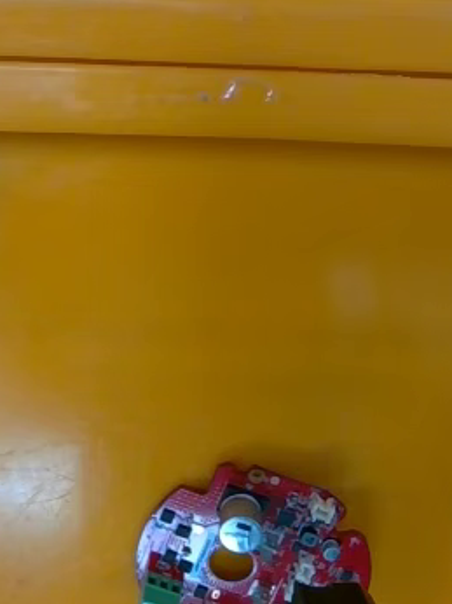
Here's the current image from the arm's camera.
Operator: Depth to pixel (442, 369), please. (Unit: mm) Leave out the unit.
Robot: 264
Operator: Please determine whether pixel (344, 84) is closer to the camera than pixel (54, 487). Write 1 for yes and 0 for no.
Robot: 1
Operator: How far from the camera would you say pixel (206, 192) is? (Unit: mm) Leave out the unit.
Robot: 225
